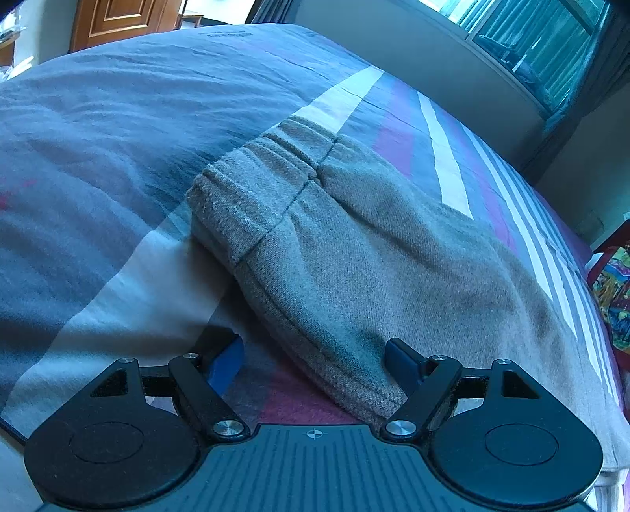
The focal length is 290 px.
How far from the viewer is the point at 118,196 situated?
14.1cm

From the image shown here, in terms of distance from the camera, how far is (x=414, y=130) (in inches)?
18.95

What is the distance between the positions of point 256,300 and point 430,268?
11.4 cm

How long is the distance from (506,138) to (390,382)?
2.09 metres

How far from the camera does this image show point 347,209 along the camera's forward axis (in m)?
0.19

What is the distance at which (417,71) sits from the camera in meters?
1.39

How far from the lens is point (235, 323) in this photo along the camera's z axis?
0.14 m

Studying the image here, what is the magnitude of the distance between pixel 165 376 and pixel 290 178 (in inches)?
5.15

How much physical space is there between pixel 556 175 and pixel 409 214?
2.18 meters

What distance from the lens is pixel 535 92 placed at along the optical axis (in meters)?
1.33

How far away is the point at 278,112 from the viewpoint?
284mm

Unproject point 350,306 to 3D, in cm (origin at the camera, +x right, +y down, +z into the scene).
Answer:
(1.8, 1.7, 14.1)

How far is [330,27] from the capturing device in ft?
4.25

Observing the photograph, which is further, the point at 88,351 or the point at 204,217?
the point at 204,217

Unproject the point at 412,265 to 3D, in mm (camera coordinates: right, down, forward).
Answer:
(62, -4, 180)

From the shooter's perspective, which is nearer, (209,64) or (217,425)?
(217,425)

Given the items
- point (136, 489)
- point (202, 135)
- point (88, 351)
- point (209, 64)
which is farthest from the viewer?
point (209, 64)

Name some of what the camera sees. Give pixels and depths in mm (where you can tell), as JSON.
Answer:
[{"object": "brown panelled wooden door", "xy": [117, 19]}, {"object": "bed", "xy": [98, 138], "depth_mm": 156}, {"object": "pants", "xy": [354, 252], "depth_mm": 160}, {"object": "bright curtained window", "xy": [551, 51]}]
